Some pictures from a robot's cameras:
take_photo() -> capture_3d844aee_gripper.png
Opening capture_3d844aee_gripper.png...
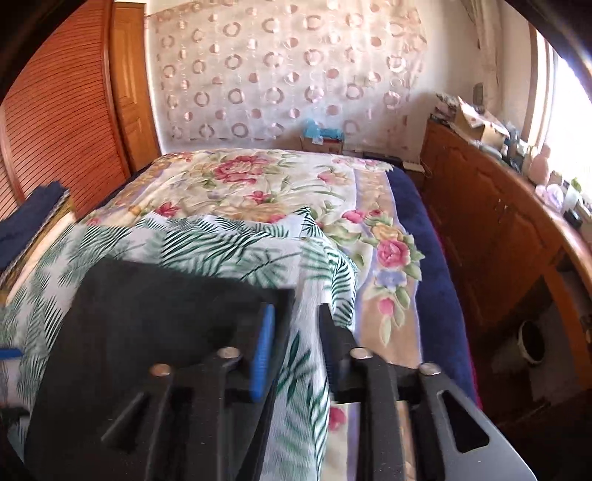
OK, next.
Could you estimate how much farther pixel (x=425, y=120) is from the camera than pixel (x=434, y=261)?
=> Approx. 82 centimetres.
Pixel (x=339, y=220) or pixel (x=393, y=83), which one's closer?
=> Pixel (x=339, y=220).
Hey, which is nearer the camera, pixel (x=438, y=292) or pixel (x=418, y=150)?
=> Pixel (x=438, y=292).
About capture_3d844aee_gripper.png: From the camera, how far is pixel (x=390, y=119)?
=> Approx. 141 centimetres.
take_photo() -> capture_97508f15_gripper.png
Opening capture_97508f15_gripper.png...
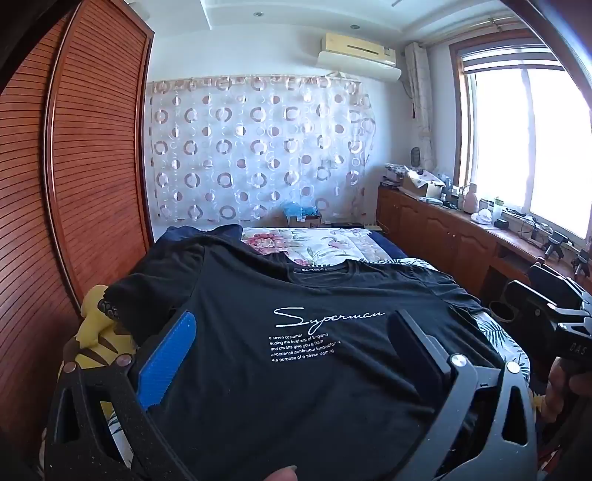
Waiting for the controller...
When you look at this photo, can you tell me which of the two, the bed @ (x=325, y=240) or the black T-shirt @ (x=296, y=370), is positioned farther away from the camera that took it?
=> The bed.
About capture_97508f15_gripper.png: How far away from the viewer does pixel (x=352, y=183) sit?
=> Approx. 213 centimetres.
